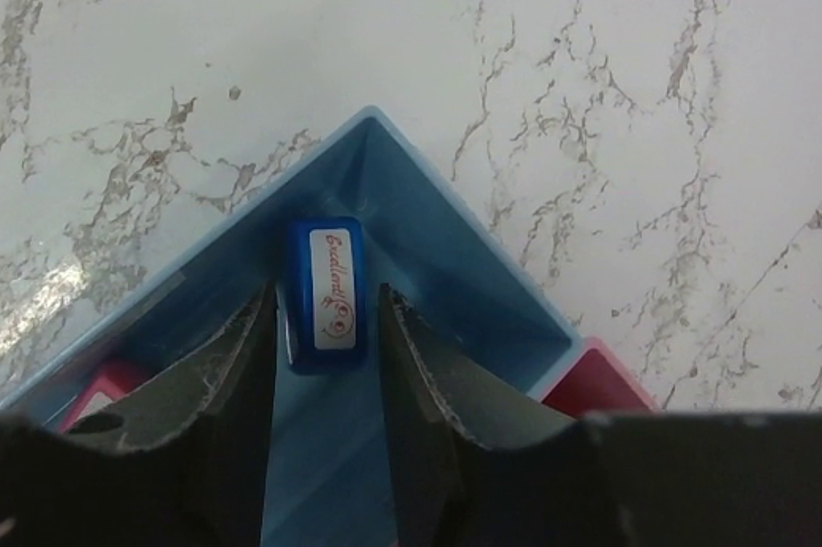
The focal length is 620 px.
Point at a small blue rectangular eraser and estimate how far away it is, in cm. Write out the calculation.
Pixel: (326, 279)
Opposite edges: (323, 218), (328, 372)
Size in pixels = sqrt((328 - 323)**2 + (372 - 218)**2) = 154 px
Physical size ~ 3.8 cm
Distance from the camera = focal length * physical size / size in pixels = 620 * 3.8 / 154 = 15.3 cm
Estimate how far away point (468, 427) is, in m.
0.072
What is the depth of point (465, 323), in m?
0.187
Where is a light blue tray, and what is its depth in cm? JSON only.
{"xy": [323, 441], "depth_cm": 19.5}
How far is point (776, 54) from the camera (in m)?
0.254
